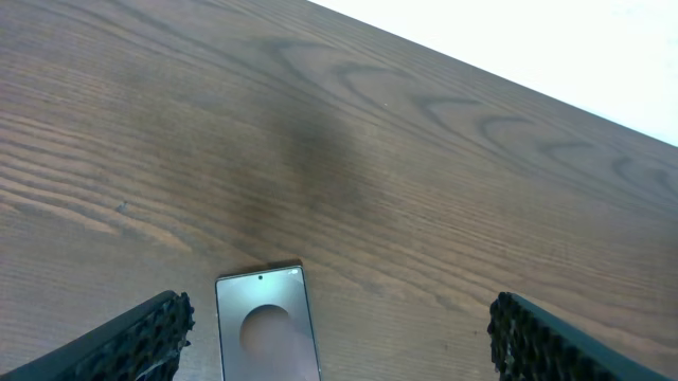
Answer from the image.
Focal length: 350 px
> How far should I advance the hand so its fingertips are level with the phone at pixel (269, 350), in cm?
12.5 centimetres.
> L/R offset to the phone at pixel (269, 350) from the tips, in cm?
Left 5.9 centimetres.
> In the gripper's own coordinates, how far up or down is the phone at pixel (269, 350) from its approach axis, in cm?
Down 17.1 centimetres.
